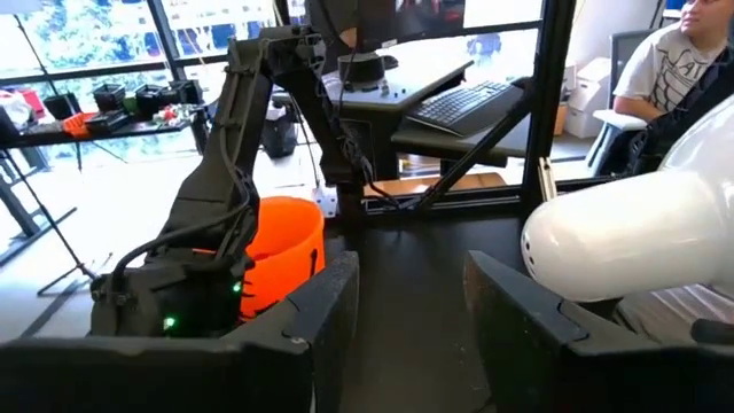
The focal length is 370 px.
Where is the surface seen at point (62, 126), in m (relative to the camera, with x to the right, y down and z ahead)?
(-1.532, -0.415, 1.826)

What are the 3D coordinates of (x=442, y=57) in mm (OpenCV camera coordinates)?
(266, -564, 1370)

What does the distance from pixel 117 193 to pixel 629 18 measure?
14.034 feet

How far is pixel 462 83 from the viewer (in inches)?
47.47

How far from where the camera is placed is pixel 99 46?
10.031 ft

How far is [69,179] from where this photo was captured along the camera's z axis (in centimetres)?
328.6

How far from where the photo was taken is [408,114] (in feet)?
3.242

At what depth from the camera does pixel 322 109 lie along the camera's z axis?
0.538 metres

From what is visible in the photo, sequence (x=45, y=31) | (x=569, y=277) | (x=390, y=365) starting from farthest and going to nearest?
(x=45, y=31) > (x=390, y=365) > (x=569, y=277)

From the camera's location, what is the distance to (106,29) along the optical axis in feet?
9.849

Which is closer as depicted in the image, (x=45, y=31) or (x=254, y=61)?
(x=254, y=61)

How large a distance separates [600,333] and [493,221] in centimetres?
67.9

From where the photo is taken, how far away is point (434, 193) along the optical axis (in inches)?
28.74

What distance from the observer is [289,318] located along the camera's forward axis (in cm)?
6.8

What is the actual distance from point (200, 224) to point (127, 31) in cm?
359.7

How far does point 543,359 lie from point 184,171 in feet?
11.909

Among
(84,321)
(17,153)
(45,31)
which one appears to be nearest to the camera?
(84,321)

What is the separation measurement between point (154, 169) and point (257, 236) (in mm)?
3302

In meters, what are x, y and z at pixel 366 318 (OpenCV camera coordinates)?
(-0.006, 0.155, 0.531)

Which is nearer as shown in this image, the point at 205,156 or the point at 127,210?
the point at 205,156

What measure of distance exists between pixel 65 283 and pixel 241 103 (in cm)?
232.8

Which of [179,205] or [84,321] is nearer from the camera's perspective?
[179,205]

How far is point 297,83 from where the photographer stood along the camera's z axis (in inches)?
19.38
